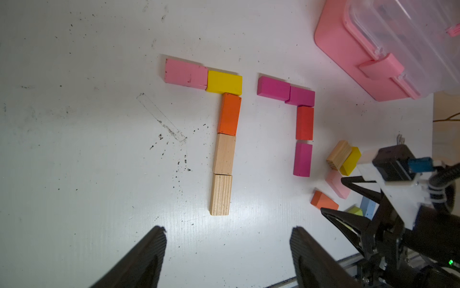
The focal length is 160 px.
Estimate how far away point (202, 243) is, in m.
0.257
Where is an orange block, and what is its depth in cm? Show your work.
Pixel: (230, 106)
Edge pixels: (220, 112), (238, 115)
Span in pixels = √((238 - 220)² + (115 - 112)²) = 18 px
Real span ≈ 3.0 cm
Depth = focal length × real span / span in pixels = 160 × 3.0 / 18 = 26.7 cm
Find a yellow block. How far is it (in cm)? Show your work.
Pixel: (222, 82)
Edge pixels: (207, 81), (241, 85)
Span in pixels = √((241 - 207)² + (85 - 81)²) = 34 px
Real span ≈ 5.5 cm
Depth = focal length × real span / span in pixels = 160 × 5.5 / 34 = 25.9 cm
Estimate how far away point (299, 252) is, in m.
0.085
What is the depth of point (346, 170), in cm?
34.6
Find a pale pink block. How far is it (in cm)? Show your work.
Pixel: (187, 74)
Edge pixels: (165, 70), (207, 78)
Span in pixels = √((207 - 165)² + (78 - 70)²) = 43 px
Real span ≈ 5.9 cm
Depth = focal length × real span / span in pixels = 160 × 5.9 / 43 = 22.0 cm
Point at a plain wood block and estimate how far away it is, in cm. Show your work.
Pixel: (221, 192)
Edge pixels: (211, 194), (230, 196)
Span in pixels = √((230 - 211)² + (196 - 194)²) = 19 px
Real span ≈ 3.1 cm
Depth = focal length × real span / span in pixels = 160 × 3.1 / 19 = 26.1 cm
